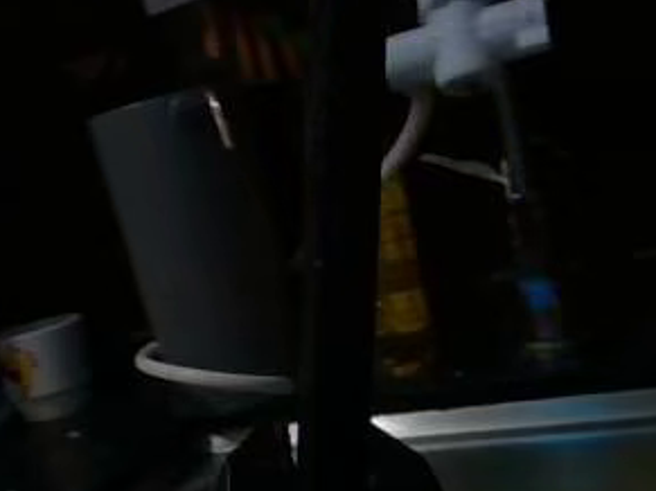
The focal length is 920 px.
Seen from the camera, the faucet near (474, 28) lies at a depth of 435 mm.
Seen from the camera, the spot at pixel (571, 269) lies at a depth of 628 mm.
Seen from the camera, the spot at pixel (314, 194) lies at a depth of 68 mm.
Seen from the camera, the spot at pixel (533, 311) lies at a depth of 597 mm.
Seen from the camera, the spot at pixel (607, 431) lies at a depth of 542 mm.
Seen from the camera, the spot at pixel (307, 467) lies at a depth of 74 mm.
